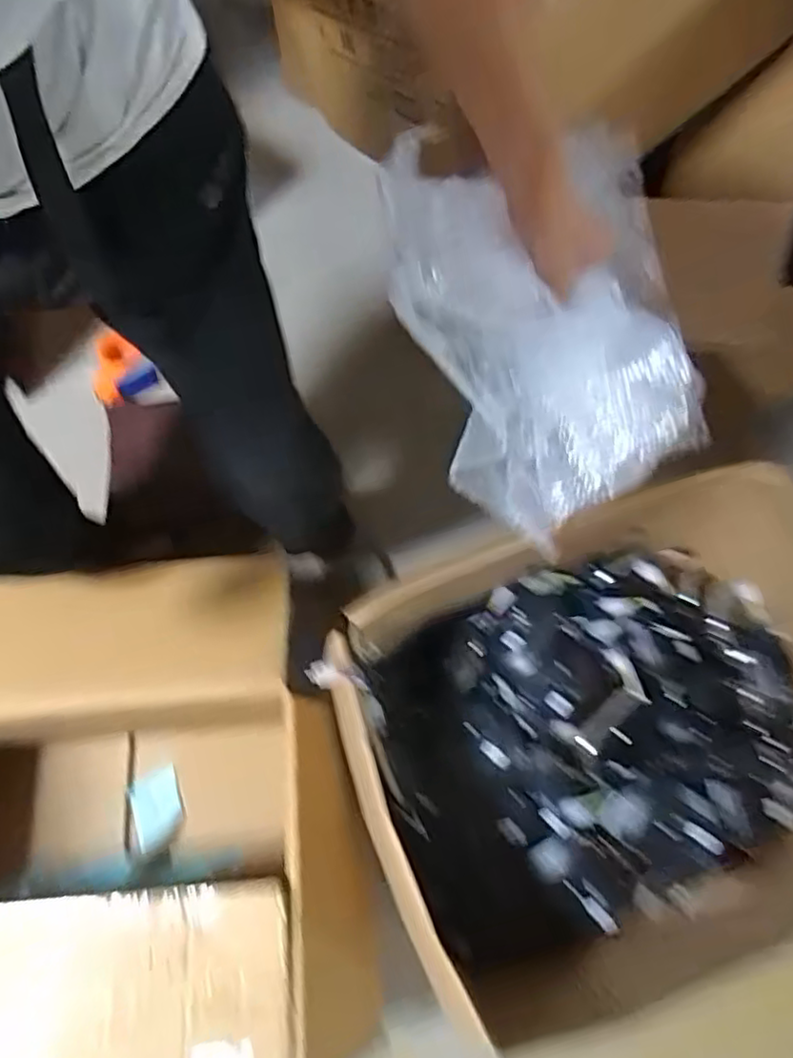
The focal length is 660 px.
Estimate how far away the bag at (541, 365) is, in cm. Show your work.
Endpoints: (424, 130), (547, 552)
Real size ≈ 41.8 cm
Apparent size = sqrt((547 - 424)^2 + (552 - 130)^2) = 440 px
Distance = focal length * real size / apparent size = 660 * 41.8 / 440 = 62.7 cm
